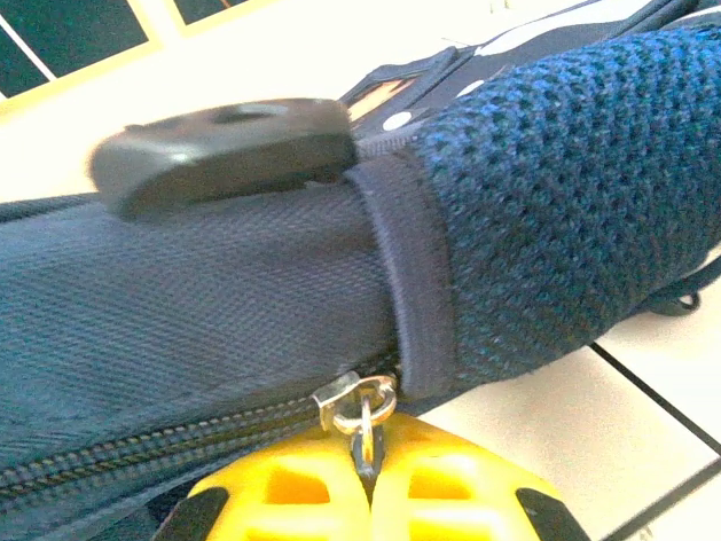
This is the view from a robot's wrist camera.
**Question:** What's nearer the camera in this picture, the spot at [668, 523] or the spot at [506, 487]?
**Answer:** The spot at [506, 487]

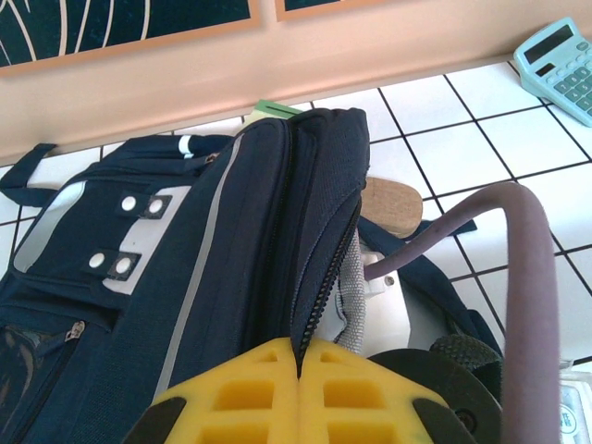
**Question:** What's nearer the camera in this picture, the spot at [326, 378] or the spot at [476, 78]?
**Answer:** The spot at [326, 378]

